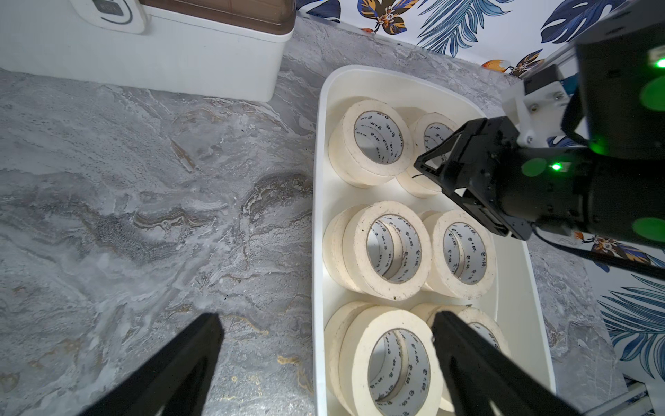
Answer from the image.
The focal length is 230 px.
The image puts the art tape @ (354,252) at a depth of 10.8 inches.
Of the pair the point at (378,29) and the point at (282,254), the one farther out is the point at (378,29).
Along the camera's viewing axis, the point at (440,213) is 13.4 inches out.
The distance from the camera to the point at (175,313) comes out to 10.3 inches.
Straight-line distance, the point at (282,254) to the art tape @ (354,252): 4.0 inches.
Between the point at (358,236) and the point at (544,52), the lens is nearest to the point at (358,236).
